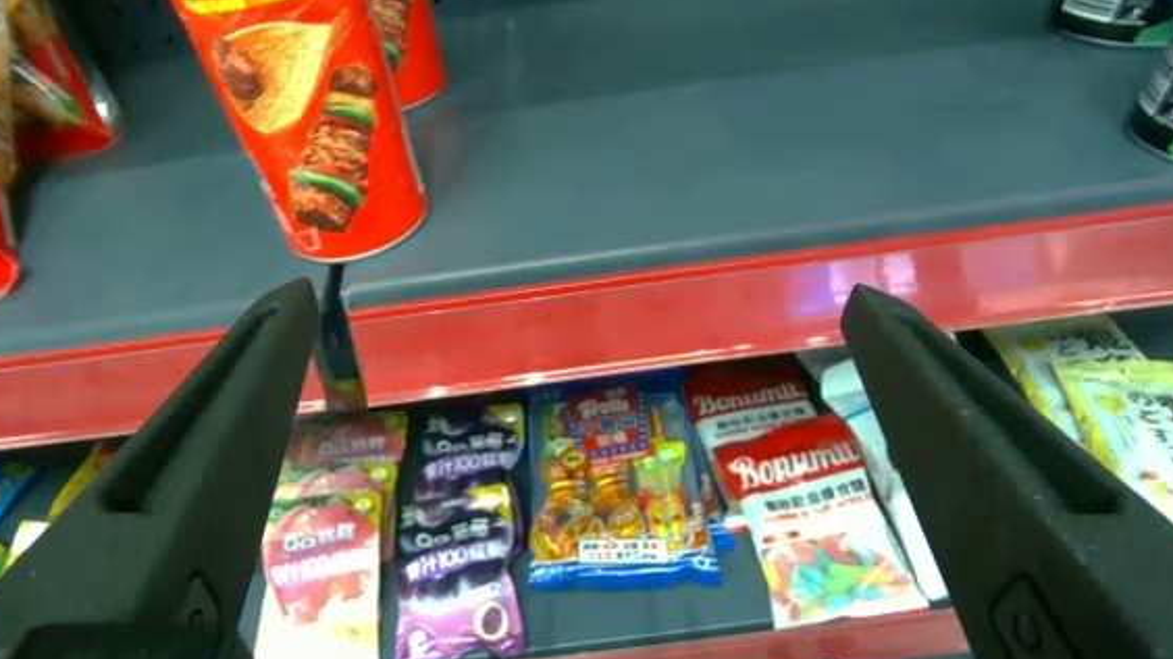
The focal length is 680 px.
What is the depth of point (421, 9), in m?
0.354
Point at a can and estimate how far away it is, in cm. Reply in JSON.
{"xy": [273, 3], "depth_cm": 21.1}
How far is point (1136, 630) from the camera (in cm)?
6.5
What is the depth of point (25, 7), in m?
0.360
